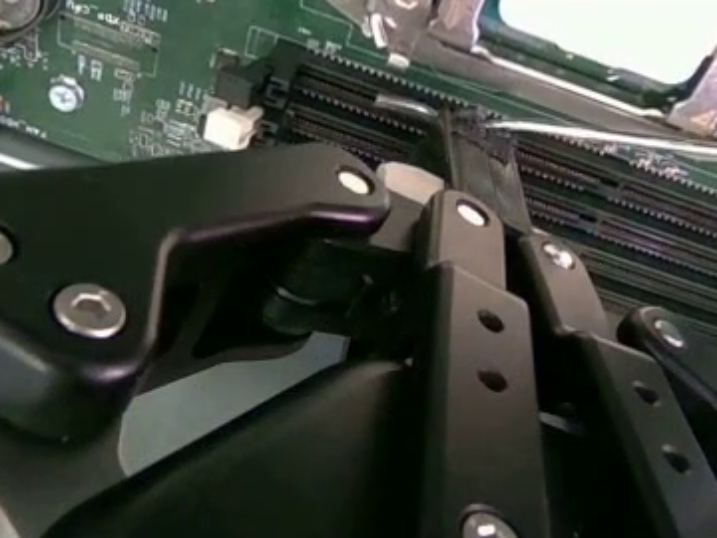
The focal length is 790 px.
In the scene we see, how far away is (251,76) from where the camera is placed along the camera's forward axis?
5.73 inches

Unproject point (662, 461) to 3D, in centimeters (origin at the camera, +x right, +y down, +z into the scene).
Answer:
(3.3, 2.1, 8.5)

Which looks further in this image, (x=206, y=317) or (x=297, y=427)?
(x=206, y=317)

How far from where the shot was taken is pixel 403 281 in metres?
0.115

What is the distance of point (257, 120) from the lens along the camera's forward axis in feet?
0.510

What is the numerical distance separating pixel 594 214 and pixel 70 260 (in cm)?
12.0

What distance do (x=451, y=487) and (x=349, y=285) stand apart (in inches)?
1.91

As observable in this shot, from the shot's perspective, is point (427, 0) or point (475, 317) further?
point (427, 0)

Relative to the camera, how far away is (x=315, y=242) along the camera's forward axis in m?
0.109

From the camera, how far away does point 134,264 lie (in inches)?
3.30

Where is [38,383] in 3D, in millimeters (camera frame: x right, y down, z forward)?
(-28, 10, 72)

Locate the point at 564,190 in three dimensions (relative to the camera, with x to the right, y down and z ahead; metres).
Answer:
(0.044, -0.017, 0.167)

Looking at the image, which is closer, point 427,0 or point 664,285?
point 427,0

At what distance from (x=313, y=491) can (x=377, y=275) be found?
4.6cm

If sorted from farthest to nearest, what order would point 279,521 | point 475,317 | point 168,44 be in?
point 168,44 > point 475,317 > point 279,521

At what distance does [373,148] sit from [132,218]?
8.4 cm

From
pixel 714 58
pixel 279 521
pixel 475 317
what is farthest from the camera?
pixel 714 58

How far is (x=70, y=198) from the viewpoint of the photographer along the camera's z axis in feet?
0.289

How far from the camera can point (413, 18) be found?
5.67 inches

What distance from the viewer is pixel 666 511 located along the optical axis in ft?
0.255

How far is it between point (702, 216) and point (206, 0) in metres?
0.113

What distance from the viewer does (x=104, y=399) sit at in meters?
0.074

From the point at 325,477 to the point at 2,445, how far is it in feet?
0.095
